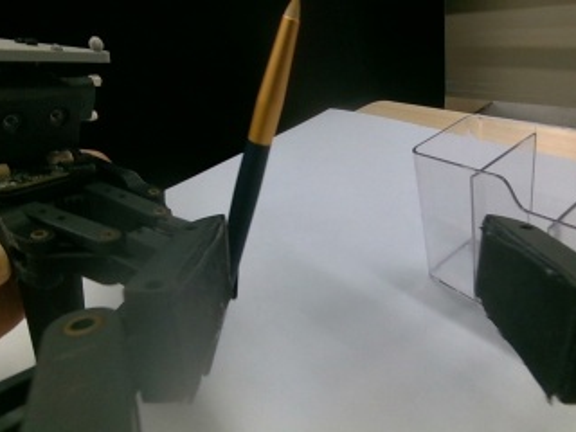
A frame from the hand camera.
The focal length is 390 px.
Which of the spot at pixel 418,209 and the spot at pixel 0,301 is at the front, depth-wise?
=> spot at pixel 0,301
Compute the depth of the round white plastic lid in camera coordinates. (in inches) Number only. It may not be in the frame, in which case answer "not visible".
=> not visible
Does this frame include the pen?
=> yep
